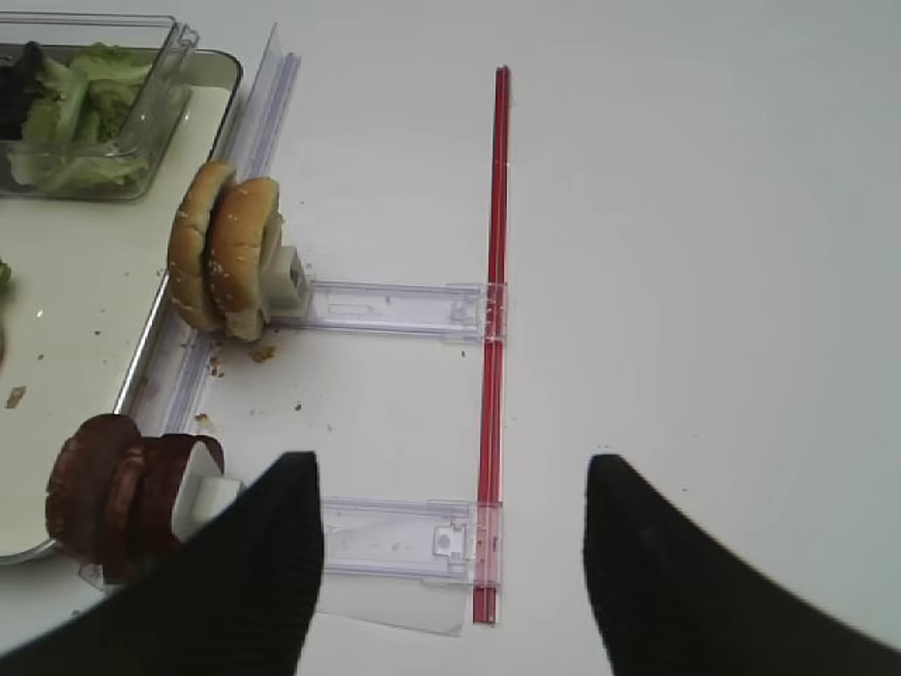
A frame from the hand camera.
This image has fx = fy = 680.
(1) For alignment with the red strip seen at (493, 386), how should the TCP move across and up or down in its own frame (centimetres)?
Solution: 2.3 cm right, 10.0 cm down.
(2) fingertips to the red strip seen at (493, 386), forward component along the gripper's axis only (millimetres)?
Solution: 237 mm.
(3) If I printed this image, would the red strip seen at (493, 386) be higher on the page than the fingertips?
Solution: Yes.
